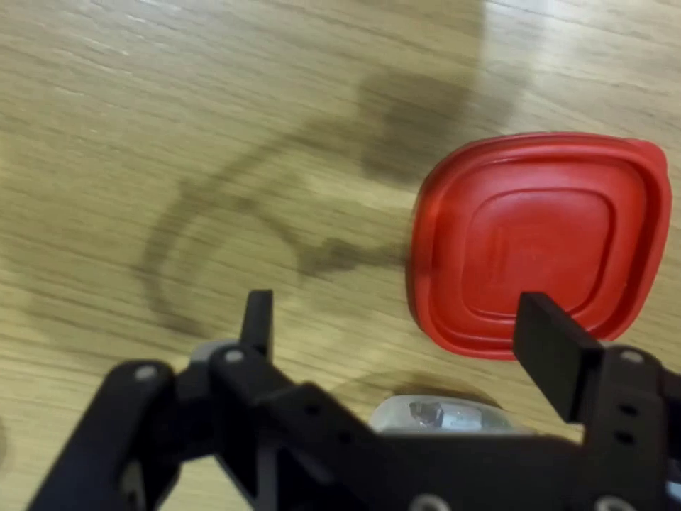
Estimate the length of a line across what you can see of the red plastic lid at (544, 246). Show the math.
True size ≈ 11.6 cm
Edges: (410, 246), (664, 246)
Size in pixels = 664 - 410 = 254 px
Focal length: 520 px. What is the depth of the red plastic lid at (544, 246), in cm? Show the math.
Depth = focal length * true size / size in pixels = 520 * 11.6 / 254 = 23.7 cm
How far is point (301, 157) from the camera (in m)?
0.235
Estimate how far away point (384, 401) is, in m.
0.293
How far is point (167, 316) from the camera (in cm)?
27.3
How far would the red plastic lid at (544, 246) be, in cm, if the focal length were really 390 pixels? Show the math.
Depth = focal length * true size / size in pixels = 390 * 11.6 / 254 = 17.8 cm
